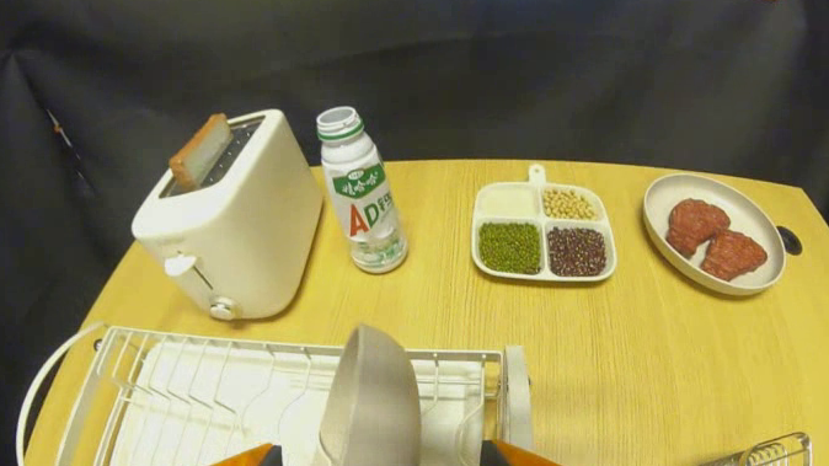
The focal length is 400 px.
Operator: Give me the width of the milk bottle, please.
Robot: About 0.054 m.
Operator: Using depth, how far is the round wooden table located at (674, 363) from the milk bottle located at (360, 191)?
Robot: About 0.335 m.
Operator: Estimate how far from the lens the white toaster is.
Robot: About 0.313 m.
